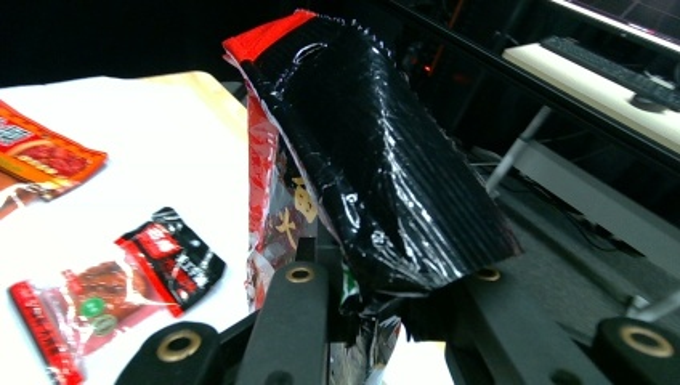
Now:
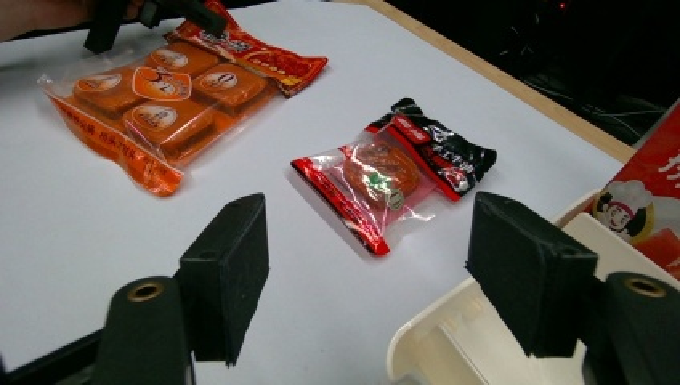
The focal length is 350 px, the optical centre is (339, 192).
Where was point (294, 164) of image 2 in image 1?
[11, 290]
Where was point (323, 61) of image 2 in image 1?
[102, 157]
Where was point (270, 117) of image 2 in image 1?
[15, 226]
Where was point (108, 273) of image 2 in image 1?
out of view
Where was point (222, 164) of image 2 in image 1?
out of view
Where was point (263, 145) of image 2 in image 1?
out of view
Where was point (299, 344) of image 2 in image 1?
out of view
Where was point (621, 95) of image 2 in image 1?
[475, 146]
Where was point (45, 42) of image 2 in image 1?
out of view
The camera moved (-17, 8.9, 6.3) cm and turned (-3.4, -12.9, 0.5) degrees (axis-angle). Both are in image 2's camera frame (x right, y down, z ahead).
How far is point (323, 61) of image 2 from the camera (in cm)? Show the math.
Match in image 1: (102, 157)
Lens distortion: small
Without the rotation = (102, 157) rotated by (3.4, 12.9, -0.5) degrees = (202, 142)
Parallax in x = 202 - 323 = -121 px
Pixels from centre = 202 - 339 = -137 px
Depth = (focal length * move right - pixels from centre * move ahead) / parallax = (350 * (-17) - (-137) * 6.3) / (-121) = (-5950 - (-863.1)) / (-121) = -5086.9 / (-121) = 42.0 cm
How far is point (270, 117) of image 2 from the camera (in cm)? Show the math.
Match in image 1: (15, 226)
Lens distortion: small
Without the rotation = (15, 226) rotated by (3.4, 12.9, -0.5) degrees = (139, 204)
Parallax in x = 139 - 270 = -131 px
Pixels from centre = 139 - 339 = -200 px
Depth = (focal length * move right - pixels from centre * move ahead) / parallax = (350 * (-17) - (-200) * 6.3) / (-131) = (-5950 - (-1260)) / (-131) = -4690 / (-131) = 35.8 cm
